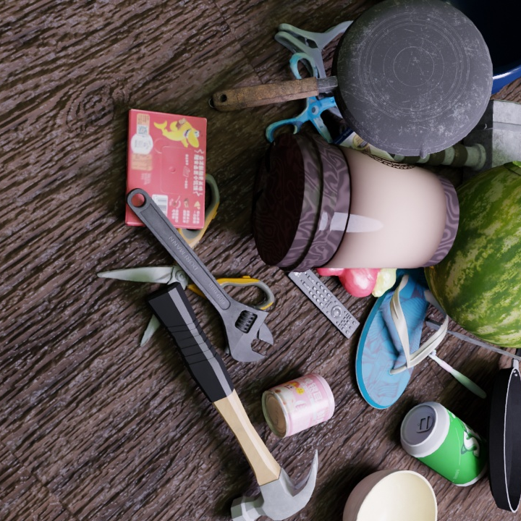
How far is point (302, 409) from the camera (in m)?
0.848
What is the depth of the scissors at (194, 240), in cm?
81.8
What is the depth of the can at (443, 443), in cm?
102.6
